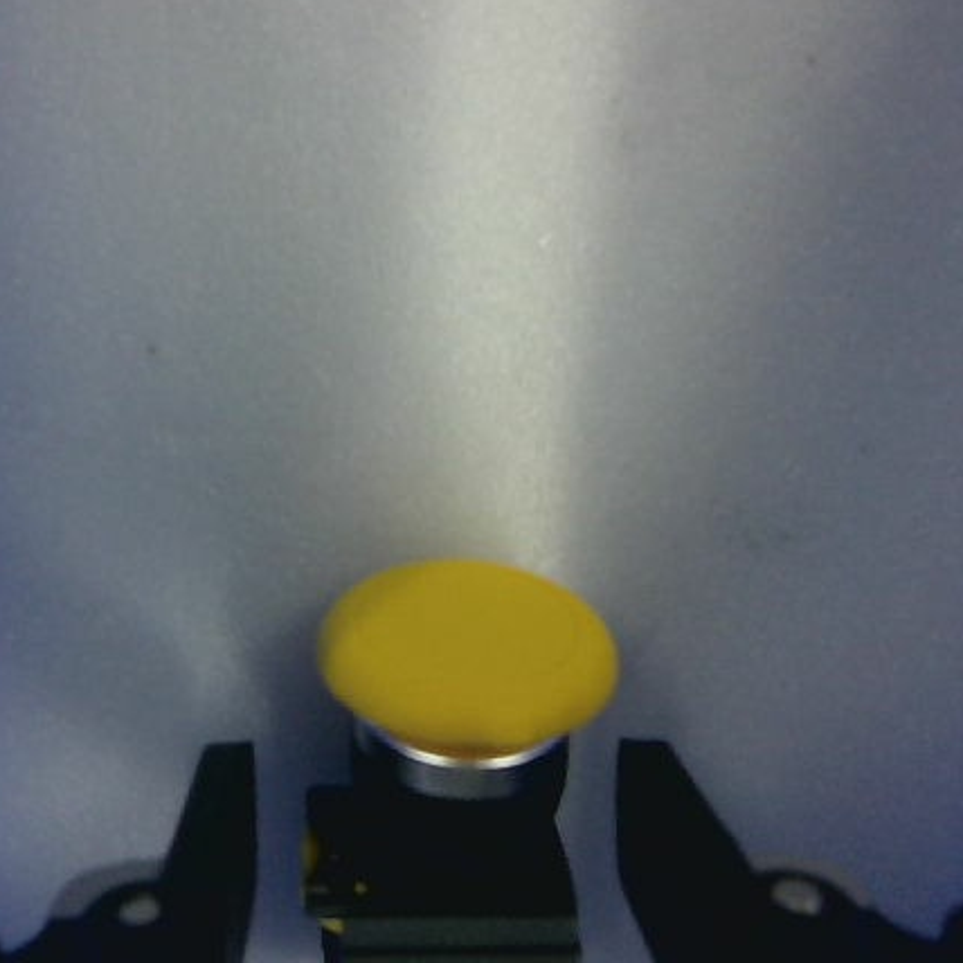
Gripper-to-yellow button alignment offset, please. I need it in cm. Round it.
0 centimeters right, 3 centimeters up
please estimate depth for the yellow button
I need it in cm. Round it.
approx. 15 centimeters
